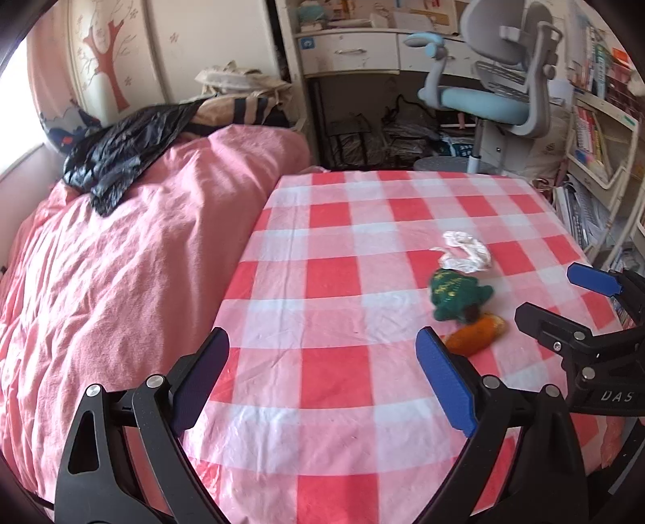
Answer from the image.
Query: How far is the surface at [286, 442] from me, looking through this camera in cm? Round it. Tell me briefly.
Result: Approximately 14 cm.
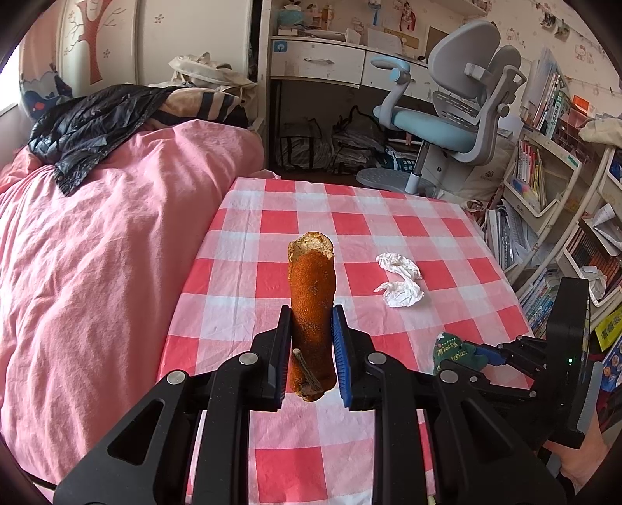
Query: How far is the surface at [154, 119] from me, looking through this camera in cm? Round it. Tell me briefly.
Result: Approximately 44 cm.
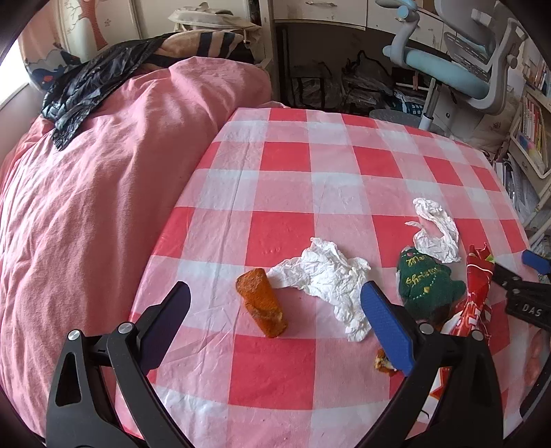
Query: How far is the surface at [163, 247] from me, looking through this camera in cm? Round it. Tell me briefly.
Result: Approximately 17 cm.
